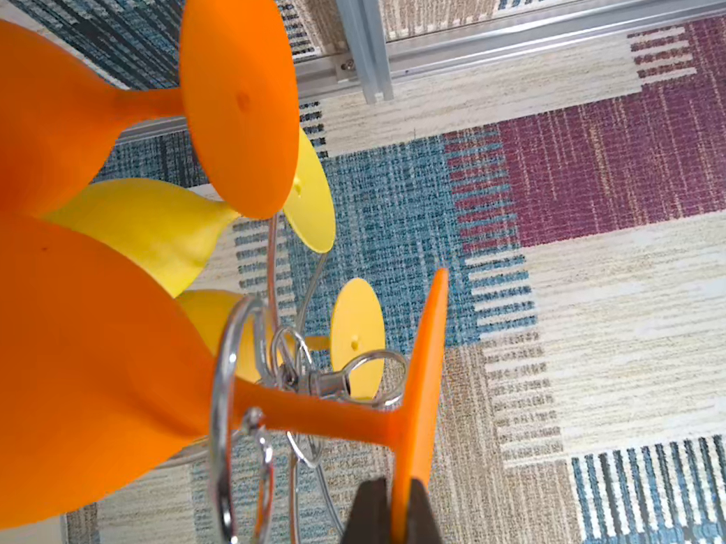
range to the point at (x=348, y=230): 0.525 metres
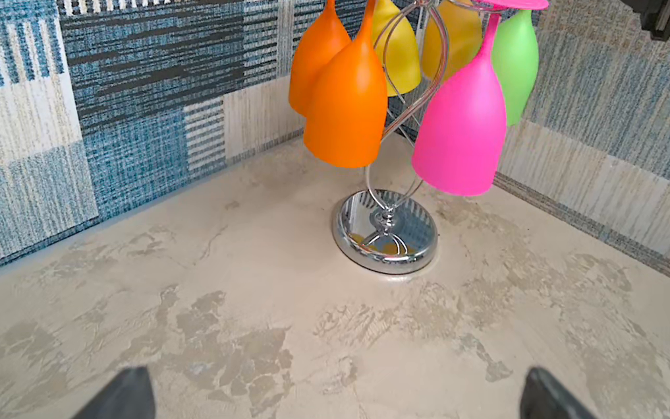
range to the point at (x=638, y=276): 0.636 metres
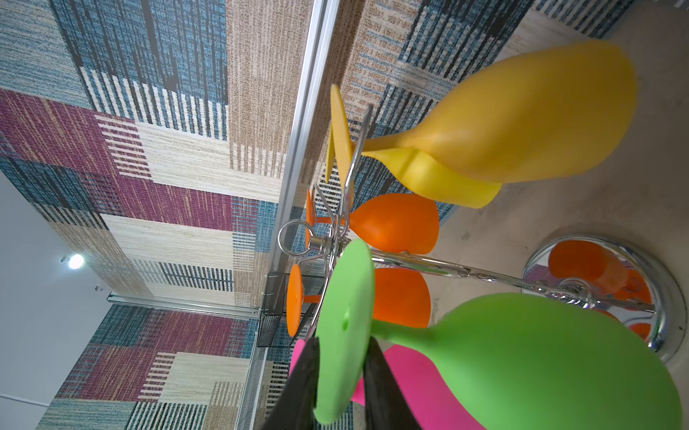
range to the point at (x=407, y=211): 0.309 metres
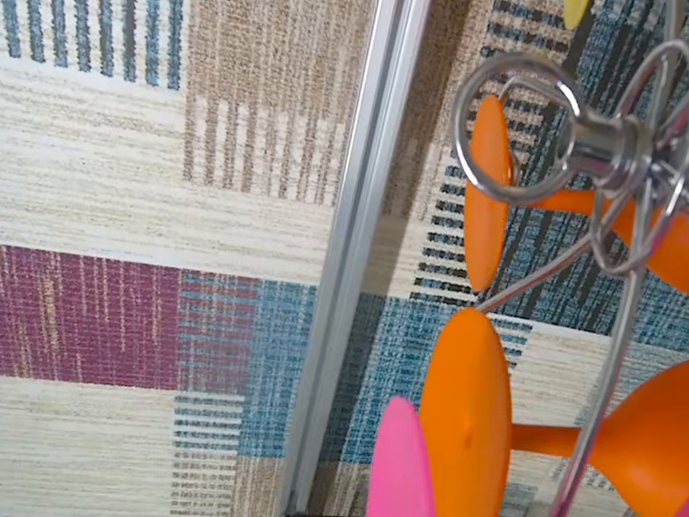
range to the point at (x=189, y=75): 0.432 metres
